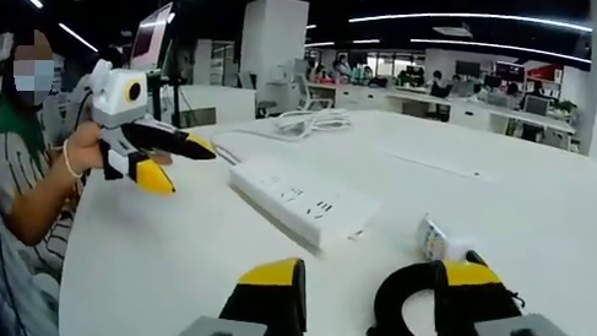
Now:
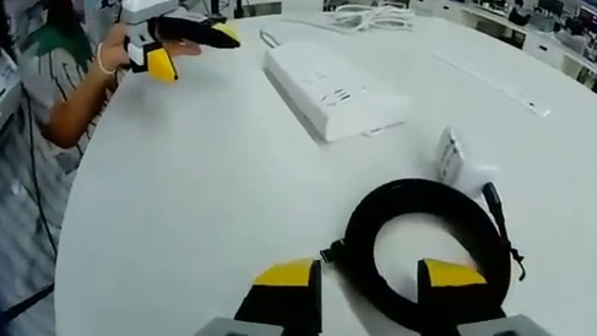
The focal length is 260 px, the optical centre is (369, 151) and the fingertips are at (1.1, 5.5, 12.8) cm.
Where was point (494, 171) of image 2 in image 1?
[473, 241]
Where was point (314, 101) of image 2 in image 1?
[300, 216]
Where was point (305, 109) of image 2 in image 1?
[291, 224]
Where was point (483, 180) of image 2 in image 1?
[465, 250]
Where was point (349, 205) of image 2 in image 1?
[368, 297]
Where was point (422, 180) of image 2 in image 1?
[420, 264]
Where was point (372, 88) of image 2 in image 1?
[344, 196]
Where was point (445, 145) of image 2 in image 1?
[425, 231]
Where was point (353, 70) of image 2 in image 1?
[321, 180]
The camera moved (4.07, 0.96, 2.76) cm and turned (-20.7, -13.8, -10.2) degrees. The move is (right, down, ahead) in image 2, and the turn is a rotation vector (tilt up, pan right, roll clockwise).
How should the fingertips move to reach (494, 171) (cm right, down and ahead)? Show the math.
Same point in image 1: (473, 241)
Lens distortion: large, but it has little effect on this depth
Corrected for the turn = (473, 241) rotated by (20.7, 13.8, 10.2) degrees = (533, 172)
Shift in x = 533 - 494 = 39 px
Pixels from centre = 533 - 369 = 164 px
Depth = (focal length * move right - pixels from centre * move ahead) / shift = (260 * 4.07 - 164 * 2.76) / 39 = (1058.2 - 452.64) / 39 = 605.56 / 39 = 15.5 cm
Right of the camera ≈ 8.1 cm
Down from the camera ≈ 1.3 cm
From the fingertips = (right, down, depth) - fingertips = (8.1, 1.3, 15.5) - (1.1, 5.5, 12.8) = (7.0, -4.2, 2.7) cm
Would closing now pinch that exact spot? no
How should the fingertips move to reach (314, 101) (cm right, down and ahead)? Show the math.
Same point in image 1: (300, 216)
Lens distortion: small
Corrected for the turn = (300, 216) rotated by (20.7, 13.8, 10.2) degrees = (364, 113)
Shift in x = 364 - 314 = 50 px
Pixels from centre = 364 - 369 = -5 px
Depth = (focal length * move right - pixels from centre * move ahead) / shift = (260 * 4.07 - (-5) * 2.76) / 50 = (1058.2 - (-13.8)) / 50 = 1072 / 50 = 21.4 cm
Right of the camera ≈ -4.7 cm
Down from the camera ≈ -4.2 cm
From the fingertips = (right, down, depth) - fingertips = (-4.7, -4.2, 21.4) - (1.1, 5.5, 12.8) = (-5.8, -9.7, 8.6) cm
Would closing now pinch that exact spot? no
